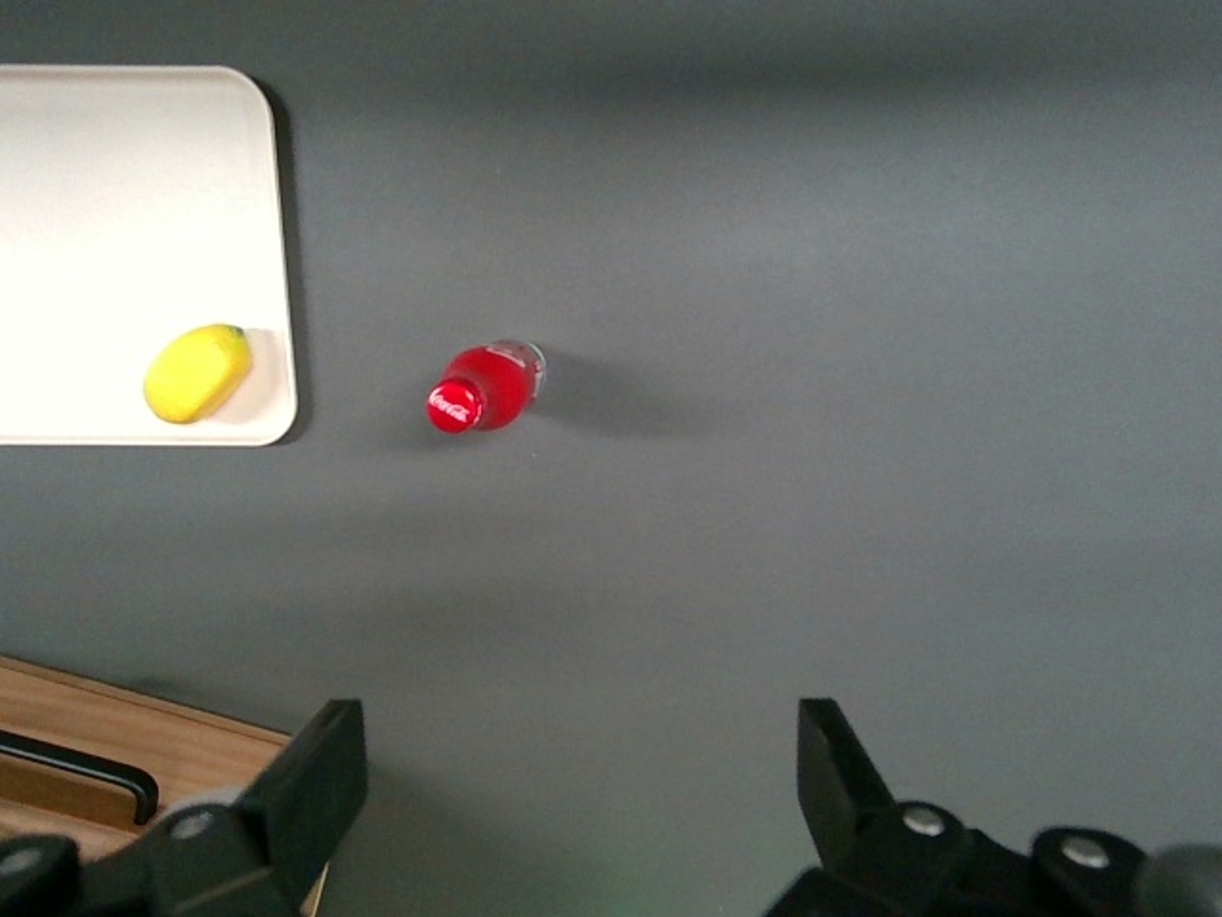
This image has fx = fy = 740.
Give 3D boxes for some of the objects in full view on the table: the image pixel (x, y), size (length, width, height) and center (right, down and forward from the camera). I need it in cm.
1. red bottle: [485, 386]; [4.4, 4.3, 18.5]; [-6.6, -5.0, 46.1] cm

